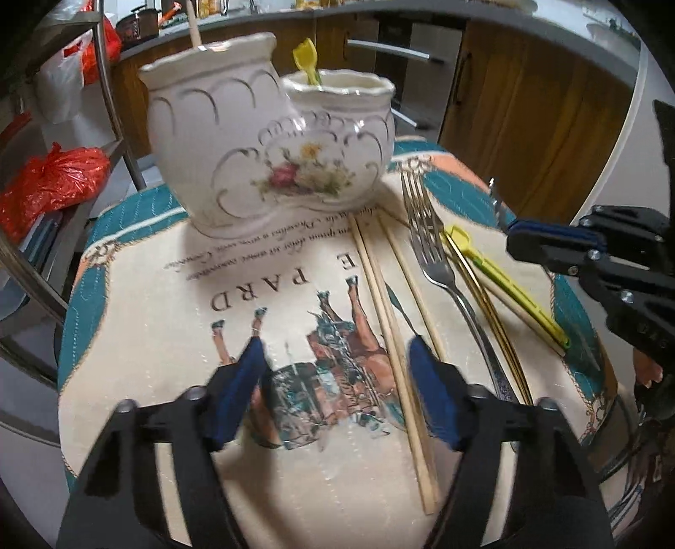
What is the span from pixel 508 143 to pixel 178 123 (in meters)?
0.572

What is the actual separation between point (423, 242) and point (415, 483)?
159 mm

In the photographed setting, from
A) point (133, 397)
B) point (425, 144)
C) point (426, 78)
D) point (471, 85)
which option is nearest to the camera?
point (133, 397)

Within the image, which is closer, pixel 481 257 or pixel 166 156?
pixel 166 156

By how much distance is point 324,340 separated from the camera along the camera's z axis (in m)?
0.137

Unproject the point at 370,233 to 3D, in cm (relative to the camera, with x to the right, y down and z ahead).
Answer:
(2.6, -3.2, 18.7)

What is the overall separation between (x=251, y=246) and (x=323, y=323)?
0.250 ft

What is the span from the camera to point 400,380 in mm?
124

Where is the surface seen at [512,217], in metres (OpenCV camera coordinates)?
(0.181, -0.060, 0.213)

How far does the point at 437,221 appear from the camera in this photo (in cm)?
19.8

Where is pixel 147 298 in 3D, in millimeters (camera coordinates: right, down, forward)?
(-127, 15, 142)

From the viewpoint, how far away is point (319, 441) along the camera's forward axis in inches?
4.10

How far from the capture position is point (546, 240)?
0.095 m

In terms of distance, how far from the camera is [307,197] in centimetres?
18.3

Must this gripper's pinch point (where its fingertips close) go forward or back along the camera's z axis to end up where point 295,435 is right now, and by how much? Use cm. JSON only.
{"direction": "back", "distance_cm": 2.5}

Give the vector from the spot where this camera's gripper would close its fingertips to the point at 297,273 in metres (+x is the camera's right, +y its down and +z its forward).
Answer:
(-0.023, -0.037, 0.032)

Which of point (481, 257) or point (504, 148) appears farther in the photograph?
point (504, 148)

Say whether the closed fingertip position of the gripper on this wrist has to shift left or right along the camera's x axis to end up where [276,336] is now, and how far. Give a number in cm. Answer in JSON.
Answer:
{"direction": "left", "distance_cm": 3.1}

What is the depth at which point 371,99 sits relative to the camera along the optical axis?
0.128 meters

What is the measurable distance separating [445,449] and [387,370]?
5.4 centimetres

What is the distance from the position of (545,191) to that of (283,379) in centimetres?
54.2

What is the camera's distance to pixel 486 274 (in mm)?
168

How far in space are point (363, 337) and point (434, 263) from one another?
0.077 m

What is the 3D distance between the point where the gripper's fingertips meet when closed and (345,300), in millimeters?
31

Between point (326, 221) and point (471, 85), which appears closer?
point (326, 221)

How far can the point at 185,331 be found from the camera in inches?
5.23

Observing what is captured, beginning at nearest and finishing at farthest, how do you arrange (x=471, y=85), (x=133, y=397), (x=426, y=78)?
(x=133, y=397)
(x=471, y=85)
(x=426, y=78)
